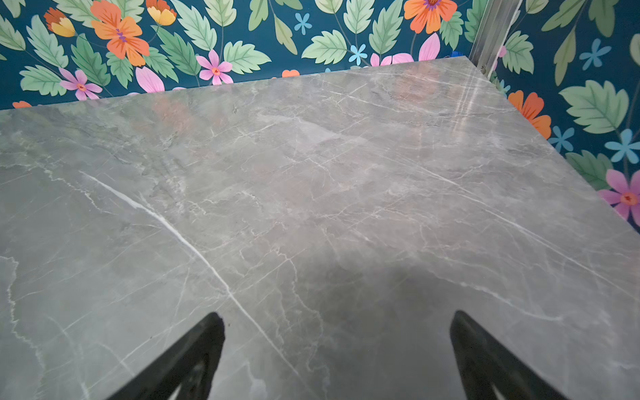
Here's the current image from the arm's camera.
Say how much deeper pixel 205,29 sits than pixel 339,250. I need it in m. 0.164
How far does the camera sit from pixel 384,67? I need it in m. 0.389
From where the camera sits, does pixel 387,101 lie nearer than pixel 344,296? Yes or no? no
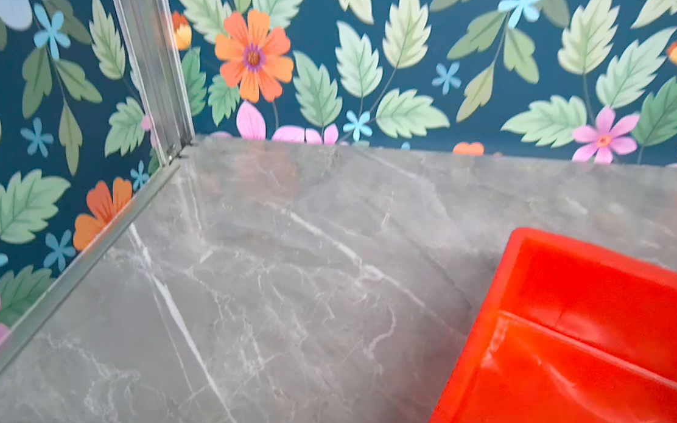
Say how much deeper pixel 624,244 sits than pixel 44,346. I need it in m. 0.077
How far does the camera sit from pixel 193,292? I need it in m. 0.284
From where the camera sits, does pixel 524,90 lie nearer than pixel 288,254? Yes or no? no
